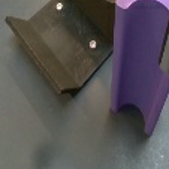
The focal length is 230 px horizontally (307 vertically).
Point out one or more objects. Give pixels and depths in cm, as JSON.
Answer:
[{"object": "dark fixture", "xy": [58, 41], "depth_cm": 34.0}]

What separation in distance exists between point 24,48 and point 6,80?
43mm

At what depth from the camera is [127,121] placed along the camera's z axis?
0.299 metres

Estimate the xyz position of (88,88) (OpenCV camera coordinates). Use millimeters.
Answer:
(7, 4, 318)

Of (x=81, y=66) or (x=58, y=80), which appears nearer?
(x=58, y=80)

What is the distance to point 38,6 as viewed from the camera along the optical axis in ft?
1.228

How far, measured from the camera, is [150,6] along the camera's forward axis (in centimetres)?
17.9

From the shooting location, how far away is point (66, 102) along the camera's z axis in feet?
1.029

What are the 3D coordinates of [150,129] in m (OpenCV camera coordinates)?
(0.078, 0.039, 0.277)

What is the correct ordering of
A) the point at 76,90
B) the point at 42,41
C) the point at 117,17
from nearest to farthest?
1. the point at 117,17
2. the point at 76,90
3. the point at 42,41

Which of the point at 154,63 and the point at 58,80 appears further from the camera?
the point at 58,80

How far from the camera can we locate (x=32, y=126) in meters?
0.305

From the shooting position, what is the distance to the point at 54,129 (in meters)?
0.302

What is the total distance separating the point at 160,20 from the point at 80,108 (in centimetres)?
15.6

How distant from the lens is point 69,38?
1.118ft

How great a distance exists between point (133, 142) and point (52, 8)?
194mm

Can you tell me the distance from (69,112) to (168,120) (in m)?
0.126

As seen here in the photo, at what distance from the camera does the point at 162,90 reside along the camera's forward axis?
21.1 cm
